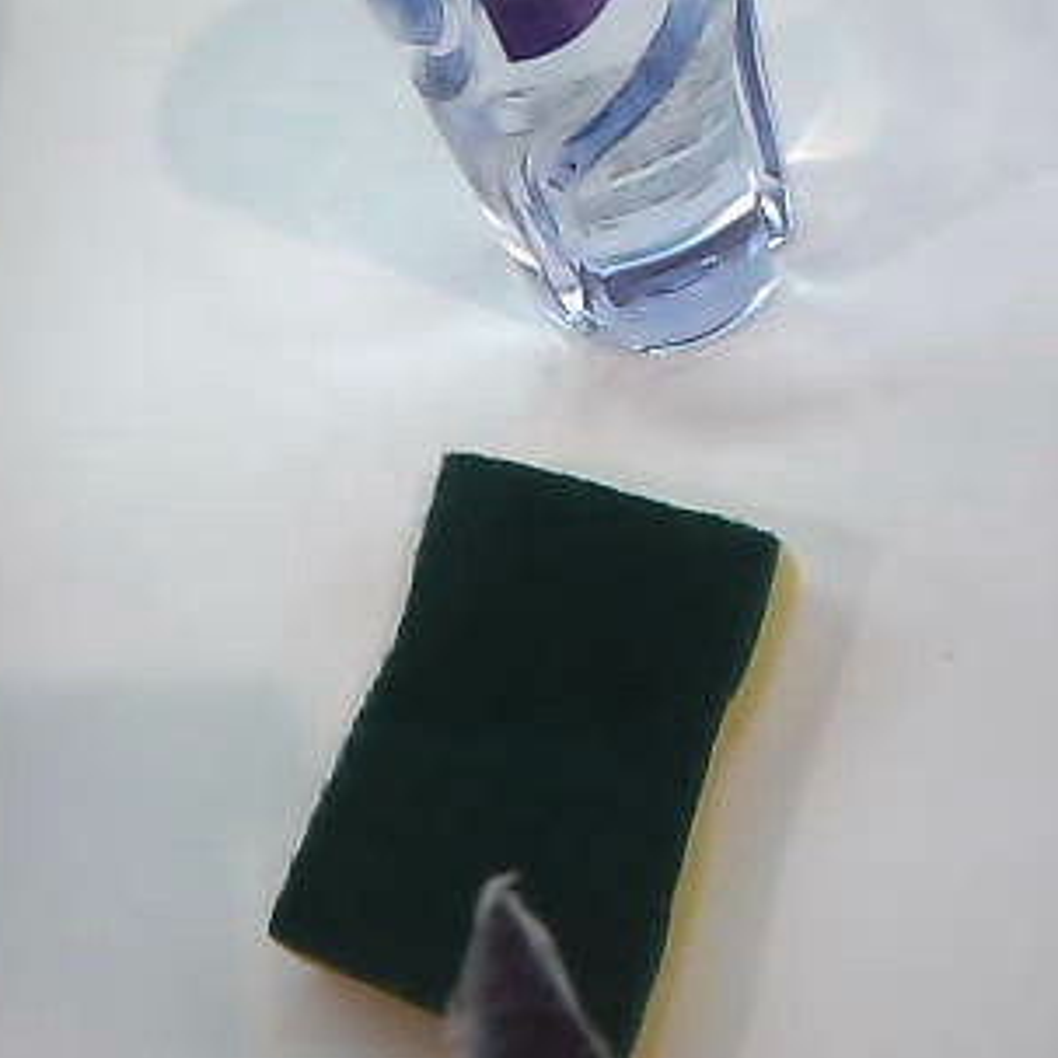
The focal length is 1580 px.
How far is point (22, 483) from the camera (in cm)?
39.2
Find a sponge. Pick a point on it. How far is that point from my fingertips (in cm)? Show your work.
Where the fingertips would meet: pixel (210, 917), depth ≈ 9.6 cm
Sponge: pixel (574, 637), depth ≈ 30.2 cm
Ahead = object depth - fingertip depth = 30.2 - 9.6 = 20.6 cm
Right of the fingertips ≈ 5.0 cm
Down from the fingertips ≈ 2.7 cm
Distance = √(ahead² + right² + down²) = √(20.6² + 5.0² + 2.7²) = 21.4 cm
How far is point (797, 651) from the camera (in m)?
0.314
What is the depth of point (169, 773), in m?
0.347
